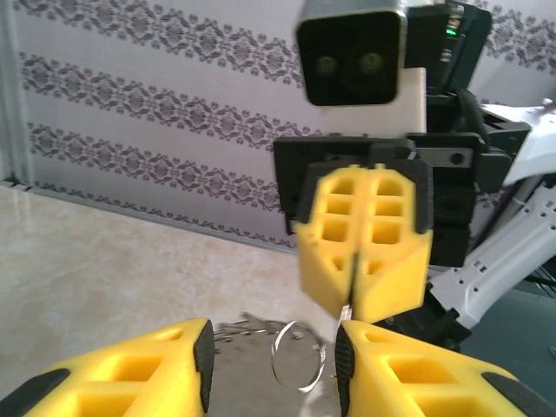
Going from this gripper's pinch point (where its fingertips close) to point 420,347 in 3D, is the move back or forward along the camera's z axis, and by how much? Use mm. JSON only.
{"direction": "back", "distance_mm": 20}

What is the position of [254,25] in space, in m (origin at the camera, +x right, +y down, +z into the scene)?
(-0.030, -0.313, 0.572)

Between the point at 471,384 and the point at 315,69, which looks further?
the point at 315,69

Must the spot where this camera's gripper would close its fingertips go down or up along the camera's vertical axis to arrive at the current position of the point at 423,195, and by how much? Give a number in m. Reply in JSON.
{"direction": "up", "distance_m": 0.041}

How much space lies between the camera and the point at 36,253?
53.6 cm

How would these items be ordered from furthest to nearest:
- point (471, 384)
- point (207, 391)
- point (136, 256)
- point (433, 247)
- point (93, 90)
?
point (93, 90) > point (136, 256) > point (433, 247) > point (207, 391) > point (471, 384)

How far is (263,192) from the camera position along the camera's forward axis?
2.401 feet

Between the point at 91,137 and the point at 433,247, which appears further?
the point at 91,137

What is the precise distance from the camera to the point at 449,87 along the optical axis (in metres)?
0.224

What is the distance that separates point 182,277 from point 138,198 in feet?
0.892

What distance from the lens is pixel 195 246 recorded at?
2.124 feet

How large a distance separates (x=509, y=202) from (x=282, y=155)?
2.341 feet

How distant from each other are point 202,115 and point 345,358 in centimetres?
62.9

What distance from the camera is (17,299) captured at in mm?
461

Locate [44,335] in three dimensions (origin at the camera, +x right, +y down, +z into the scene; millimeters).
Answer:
(-288, 158, 428)

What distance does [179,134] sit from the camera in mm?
676

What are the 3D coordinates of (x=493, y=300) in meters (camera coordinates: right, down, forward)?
(0.274, 0.110, 0.418)

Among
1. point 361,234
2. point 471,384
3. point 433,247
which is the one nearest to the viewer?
point 471,384

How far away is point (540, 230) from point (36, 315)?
2.100 feet

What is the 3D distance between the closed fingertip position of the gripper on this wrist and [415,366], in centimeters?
3.7

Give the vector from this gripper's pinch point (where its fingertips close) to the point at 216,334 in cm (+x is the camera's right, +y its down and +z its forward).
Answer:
(-8.1, 14.5, 40.1)

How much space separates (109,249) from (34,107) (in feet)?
1.109

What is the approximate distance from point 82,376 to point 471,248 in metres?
0.850

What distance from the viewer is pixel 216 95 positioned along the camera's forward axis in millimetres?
635

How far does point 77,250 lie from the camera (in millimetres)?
564

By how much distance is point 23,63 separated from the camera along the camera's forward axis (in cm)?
62.2

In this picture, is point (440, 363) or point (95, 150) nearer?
point (440, 363)
